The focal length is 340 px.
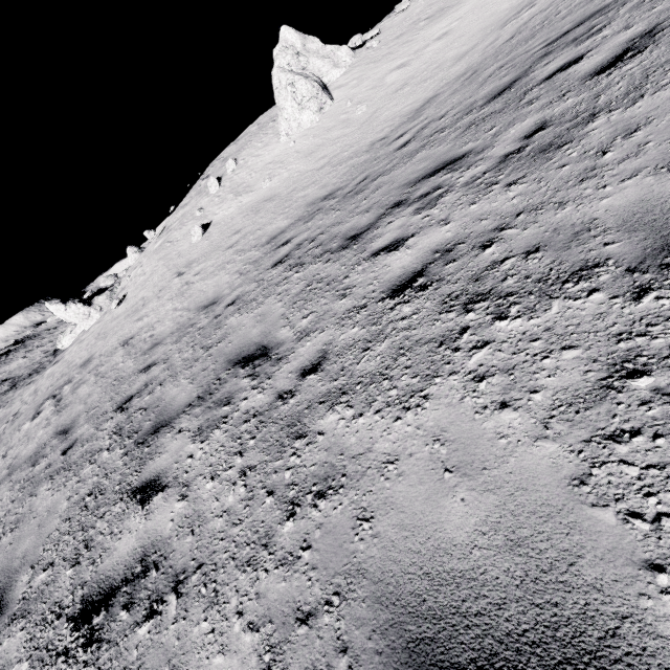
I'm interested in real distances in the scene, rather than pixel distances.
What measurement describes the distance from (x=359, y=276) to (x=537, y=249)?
2.13 metres

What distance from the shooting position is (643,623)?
3.73 ft

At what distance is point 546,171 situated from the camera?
3.49 m

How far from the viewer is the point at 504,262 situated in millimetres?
2889

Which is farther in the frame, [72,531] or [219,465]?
[72,531]

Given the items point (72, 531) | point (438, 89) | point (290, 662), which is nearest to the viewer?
point (290, 662)

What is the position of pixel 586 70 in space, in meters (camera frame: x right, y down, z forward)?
(3.48, -3.65, 4.63)

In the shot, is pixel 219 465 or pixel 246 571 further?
pixel 219 465

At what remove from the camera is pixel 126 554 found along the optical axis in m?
3.16

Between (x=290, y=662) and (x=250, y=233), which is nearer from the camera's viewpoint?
(x=290, y=662)

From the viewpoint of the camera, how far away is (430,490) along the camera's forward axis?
74.8 inches

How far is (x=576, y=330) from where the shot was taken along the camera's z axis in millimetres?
2027

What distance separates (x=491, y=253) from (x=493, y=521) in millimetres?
2312

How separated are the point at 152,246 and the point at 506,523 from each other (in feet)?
71.5

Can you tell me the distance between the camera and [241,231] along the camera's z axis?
1104cm

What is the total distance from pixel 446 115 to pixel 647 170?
5910mm

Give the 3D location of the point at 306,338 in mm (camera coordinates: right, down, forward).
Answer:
(-353, 45, 4109)

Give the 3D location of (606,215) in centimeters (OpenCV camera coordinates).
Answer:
(205, -91, 253)

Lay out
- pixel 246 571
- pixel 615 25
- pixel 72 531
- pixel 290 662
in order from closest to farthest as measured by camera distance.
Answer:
1. pixel 290 662
2. pixel 246 571
3. pixel 72 531
4. pixel 615 25

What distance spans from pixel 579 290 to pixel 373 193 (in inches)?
201

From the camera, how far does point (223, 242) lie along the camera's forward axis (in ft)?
37.2

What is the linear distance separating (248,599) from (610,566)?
196 cm

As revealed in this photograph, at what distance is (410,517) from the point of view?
6.11ft
